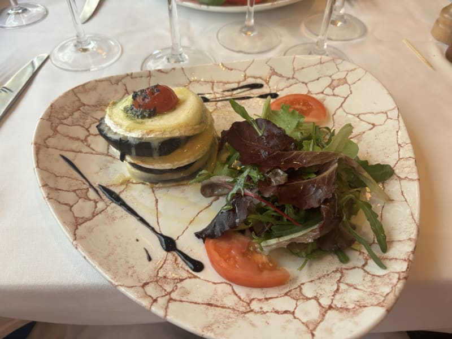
Operator: the depth at the tomato slice located at (243,261) in cm? Digits only.
Robot: 35.5
Operator: Range to the mixed salad greens located at (293,186) in cm? Digits only.
Robot: 35.8
Operator: depth from camera for the grilled eggplant slice located at (139,142)
Measure in cm. Digits only.
Robot: 38.9
Operator: Find the distance between the thin wooden stick located at (418,53) and the camera. Measure in cm. Digits only.
Robot: 53.1
Operator: Depth reading at the eggplant mille-feuille stack located at (161,134) in cm? Digits only.
Robot: 38.8
Operator: I want to know how far the balsamic glaze drizzle located at (161,237) is from the camera. Measure in cm. Digits only.
Robot: 38.0
